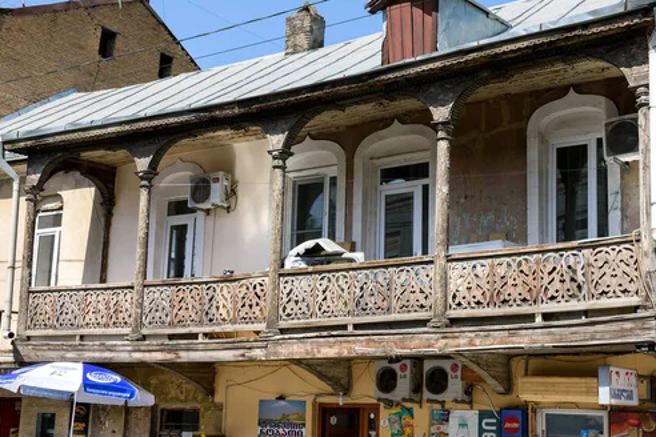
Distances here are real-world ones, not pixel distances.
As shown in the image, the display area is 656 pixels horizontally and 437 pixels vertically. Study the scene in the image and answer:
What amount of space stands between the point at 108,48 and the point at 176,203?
1140 cm

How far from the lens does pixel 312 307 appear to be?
516 inches

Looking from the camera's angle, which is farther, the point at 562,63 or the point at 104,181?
the point at 104,181

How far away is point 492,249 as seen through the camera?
1168 centimetres

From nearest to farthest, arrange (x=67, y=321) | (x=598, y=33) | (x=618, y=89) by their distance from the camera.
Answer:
(x=598, y=33)
(x=618, y=89)
(x=67, y=321)

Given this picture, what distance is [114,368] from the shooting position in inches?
681

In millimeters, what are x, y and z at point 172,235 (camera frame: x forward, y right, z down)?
(17945, -2672, 286)

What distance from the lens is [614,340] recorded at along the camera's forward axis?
10.5 metres

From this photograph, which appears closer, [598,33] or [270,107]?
[598,33]

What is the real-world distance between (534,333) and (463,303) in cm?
96

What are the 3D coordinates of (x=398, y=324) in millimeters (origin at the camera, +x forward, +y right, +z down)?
(12469, 839, 1270)

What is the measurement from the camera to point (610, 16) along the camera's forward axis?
35.1 ft

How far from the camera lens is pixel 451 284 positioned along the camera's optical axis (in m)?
11.9

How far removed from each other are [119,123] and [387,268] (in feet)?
17.0

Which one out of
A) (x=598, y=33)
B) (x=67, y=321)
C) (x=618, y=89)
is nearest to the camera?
(x=598, y=33)

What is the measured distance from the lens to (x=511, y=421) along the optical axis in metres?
13.0

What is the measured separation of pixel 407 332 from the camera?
12172 mm

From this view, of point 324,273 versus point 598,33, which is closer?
point 598,33

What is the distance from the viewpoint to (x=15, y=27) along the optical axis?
84.9ft

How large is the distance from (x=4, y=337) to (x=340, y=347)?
7.49 m

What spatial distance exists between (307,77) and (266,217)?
2.29m

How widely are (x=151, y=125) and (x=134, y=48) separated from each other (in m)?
14.0

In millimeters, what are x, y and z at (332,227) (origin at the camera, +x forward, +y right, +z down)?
(15885, 71, 132)
